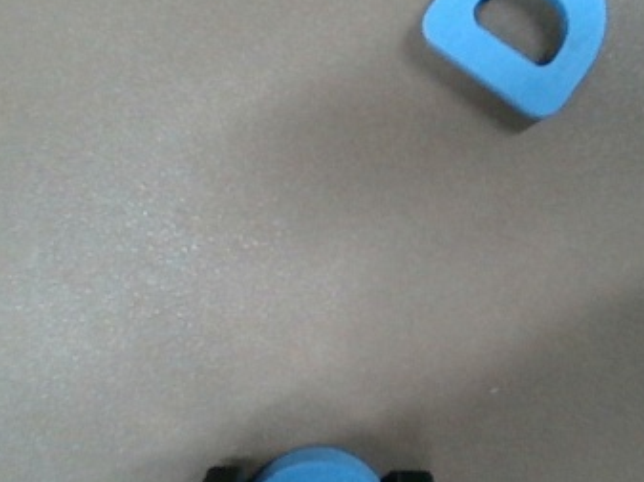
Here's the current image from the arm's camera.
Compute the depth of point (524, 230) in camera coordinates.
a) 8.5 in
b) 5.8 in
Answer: b) 5.8 in
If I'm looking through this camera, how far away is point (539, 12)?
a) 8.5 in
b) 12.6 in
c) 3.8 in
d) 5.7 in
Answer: d) 5.7 in
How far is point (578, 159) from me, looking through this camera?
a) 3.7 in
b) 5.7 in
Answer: b) 5.7 in
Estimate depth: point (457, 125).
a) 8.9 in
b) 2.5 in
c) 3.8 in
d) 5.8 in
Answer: d) 5.8 in
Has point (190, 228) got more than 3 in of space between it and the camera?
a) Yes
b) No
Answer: a) Yes
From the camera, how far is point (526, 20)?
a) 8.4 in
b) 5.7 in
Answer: b) 5.7 in
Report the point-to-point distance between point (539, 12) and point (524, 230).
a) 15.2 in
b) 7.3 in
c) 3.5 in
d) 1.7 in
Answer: d) 1.7 in
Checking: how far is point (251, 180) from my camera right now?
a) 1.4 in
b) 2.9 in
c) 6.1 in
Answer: c) 6.1 in
